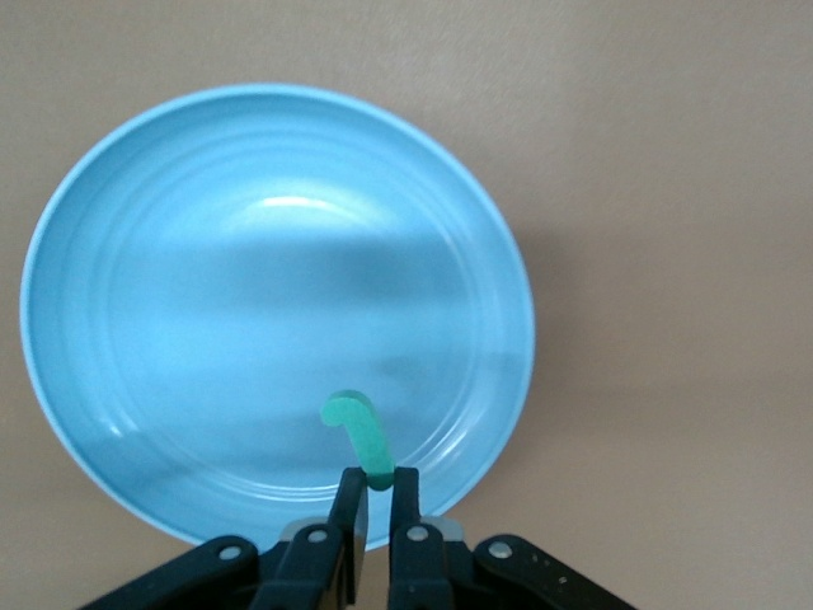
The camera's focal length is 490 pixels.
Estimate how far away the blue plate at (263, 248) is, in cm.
18.7
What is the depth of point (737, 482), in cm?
25.4
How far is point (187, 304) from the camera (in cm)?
20.5
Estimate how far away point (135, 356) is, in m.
0.207
